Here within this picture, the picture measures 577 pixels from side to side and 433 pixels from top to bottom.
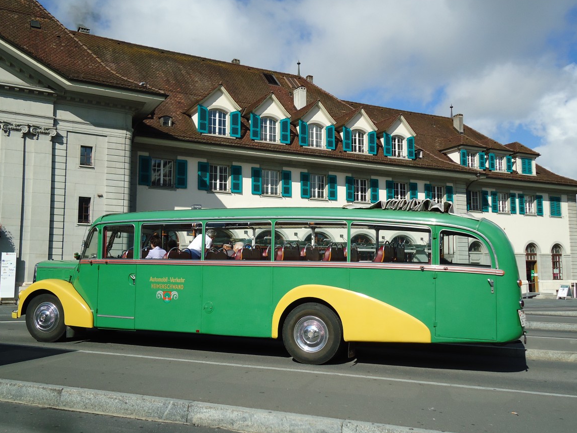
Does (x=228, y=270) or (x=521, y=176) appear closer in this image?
(x=228, y=270)

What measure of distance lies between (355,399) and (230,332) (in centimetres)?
342

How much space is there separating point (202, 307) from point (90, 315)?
2223 millimetres

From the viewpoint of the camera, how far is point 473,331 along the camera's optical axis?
819cm

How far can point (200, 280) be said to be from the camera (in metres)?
9.62

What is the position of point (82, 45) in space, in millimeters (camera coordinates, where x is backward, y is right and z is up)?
(-26496, -9747, 8106)

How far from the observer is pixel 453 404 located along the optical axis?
6287 mm

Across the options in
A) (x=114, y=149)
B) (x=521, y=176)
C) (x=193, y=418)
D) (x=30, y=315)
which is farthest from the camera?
(x=521, y=176)

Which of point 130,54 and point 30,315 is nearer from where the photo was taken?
point 30,315

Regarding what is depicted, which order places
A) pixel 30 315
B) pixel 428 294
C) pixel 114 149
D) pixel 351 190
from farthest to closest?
pixel 351 190, pixel 114 149, pixel 30 315, pixel 428 294

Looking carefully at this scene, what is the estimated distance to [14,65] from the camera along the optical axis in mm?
23006

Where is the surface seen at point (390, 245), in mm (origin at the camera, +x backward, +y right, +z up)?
(-8864, 1618, -453)

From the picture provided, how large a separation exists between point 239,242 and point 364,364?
290 cm

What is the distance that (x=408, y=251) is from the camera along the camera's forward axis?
8732 millimetres

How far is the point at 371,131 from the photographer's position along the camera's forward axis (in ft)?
112

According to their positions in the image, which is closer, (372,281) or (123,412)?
(123,412)

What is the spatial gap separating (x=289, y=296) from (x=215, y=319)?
1.42 meters

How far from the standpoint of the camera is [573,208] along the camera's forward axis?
138ft

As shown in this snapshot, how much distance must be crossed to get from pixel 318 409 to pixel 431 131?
127 feet

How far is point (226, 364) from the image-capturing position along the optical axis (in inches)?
337

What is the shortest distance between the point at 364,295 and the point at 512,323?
2.16 metres

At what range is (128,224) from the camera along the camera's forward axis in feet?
33.7

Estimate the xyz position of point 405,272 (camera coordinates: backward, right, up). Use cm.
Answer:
(-860, 180, -87)
